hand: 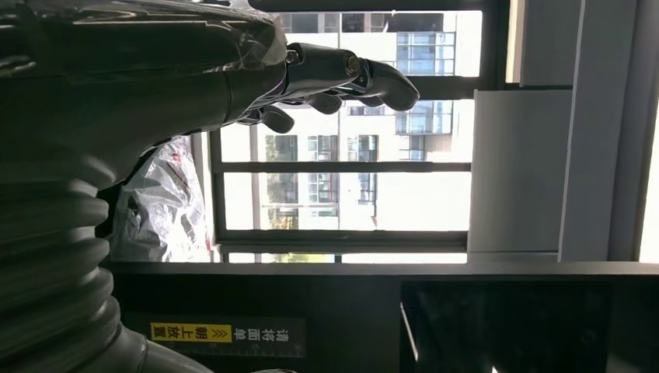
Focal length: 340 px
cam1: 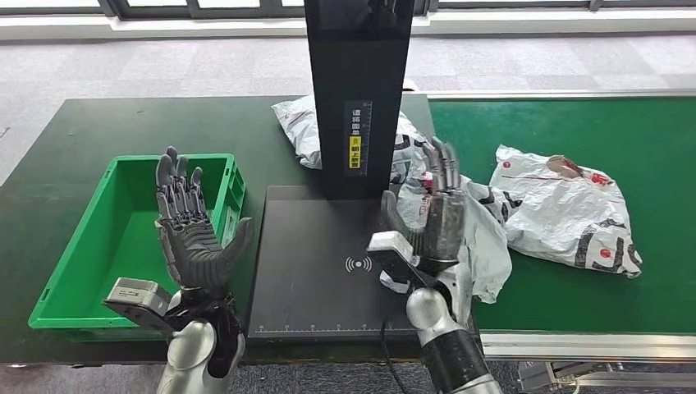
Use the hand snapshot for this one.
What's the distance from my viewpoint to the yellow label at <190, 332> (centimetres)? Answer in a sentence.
That's 37.7 cm.
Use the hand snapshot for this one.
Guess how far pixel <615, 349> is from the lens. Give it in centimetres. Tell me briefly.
36.3 cm from the camera.
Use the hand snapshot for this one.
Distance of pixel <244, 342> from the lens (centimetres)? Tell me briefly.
Maybe 37.5 cm.
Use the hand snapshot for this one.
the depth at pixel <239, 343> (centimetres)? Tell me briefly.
About 37.5 cm.
